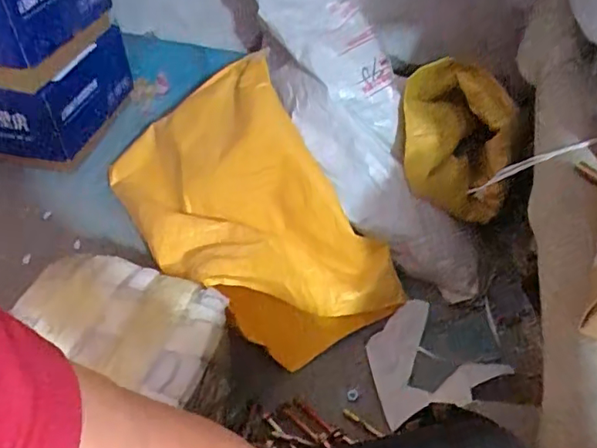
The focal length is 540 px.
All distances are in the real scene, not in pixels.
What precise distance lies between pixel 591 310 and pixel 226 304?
1.491ft

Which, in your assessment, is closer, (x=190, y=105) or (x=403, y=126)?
(x=403, y=126)

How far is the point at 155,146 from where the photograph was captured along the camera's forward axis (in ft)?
3.886

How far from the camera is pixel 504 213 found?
96.2 cm

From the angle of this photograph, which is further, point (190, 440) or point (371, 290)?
point (371, 290)

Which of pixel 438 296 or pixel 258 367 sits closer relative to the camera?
pixel 258 367

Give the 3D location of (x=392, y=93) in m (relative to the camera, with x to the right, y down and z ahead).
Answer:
(0.186, -0.256, 1.070)

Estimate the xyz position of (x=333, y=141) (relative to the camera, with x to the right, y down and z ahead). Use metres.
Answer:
(0.070, -0.164, 1.086)

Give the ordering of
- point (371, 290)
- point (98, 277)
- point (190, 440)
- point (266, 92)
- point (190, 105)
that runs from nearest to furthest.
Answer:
point (190, 440)
point (98, 277)
point (371, 290)
point (266, 92)
point (190, 105)

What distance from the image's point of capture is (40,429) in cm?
18.6

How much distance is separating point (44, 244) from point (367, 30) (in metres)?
0.792

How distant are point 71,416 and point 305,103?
3.066 feet

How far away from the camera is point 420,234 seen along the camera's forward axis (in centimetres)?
97.9

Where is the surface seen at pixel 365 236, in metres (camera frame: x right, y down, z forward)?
(0.122, 0.022, 0.977)

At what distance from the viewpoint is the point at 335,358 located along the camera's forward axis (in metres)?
0.894

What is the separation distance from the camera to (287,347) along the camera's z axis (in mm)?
811

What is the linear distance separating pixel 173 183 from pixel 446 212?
544 millimetres

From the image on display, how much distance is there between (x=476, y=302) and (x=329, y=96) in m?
0.468

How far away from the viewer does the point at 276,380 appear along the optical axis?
819mm

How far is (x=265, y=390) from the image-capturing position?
2.623 feet

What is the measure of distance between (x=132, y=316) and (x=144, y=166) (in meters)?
0.509

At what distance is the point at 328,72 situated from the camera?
109.7cm

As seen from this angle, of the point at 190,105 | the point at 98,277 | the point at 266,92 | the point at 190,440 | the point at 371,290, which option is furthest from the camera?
the point at 190,105
